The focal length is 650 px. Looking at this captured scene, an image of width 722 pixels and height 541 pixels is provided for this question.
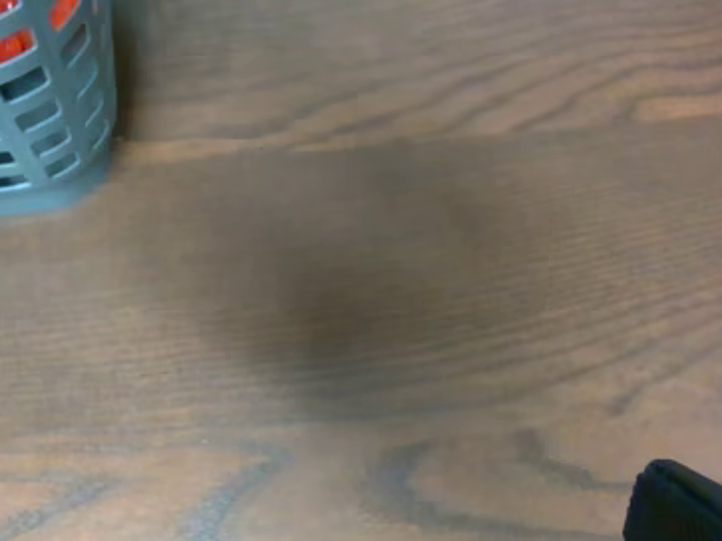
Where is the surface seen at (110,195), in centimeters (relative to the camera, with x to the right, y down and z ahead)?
(-14.8, -4.4, 36.9)

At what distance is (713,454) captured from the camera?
35.0 cm

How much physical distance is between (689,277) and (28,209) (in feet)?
1.25

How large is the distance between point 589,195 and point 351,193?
14.5cm

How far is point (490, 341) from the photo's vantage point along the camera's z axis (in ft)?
1.19

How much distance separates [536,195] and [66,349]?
0.28m

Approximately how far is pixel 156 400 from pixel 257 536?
0.279 ft

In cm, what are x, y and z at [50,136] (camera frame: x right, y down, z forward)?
(-15.2, -6.6, 30.3)

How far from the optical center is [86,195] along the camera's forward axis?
36.7 centimetres

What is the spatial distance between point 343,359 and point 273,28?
9.18 inches

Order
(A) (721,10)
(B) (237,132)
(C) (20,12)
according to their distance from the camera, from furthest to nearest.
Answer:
(A) (721,10) > (B) (237,132) > (C) (20,12)

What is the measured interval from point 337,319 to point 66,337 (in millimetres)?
147

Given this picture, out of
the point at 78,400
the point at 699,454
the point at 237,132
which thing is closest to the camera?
the point at 78,400

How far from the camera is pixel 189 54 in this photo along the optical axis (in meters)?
0.42

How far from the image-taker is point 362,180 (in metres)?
0.39

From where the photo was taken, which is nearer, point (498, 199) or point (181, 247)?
point (181, 247)

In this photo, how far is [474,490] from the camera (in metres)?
0.33

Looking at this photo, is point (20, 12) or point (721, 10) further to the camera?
point (721, 10)

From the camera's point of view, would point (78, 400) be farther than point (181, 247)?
No

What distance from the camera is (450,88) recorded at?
0.43 metres

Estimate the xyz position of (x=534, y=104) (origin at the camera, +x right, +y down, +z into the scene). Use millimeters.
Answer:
(110, -107, 431)

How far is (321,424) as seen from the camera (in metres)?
0.33

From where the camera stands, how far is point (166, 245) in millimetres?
361
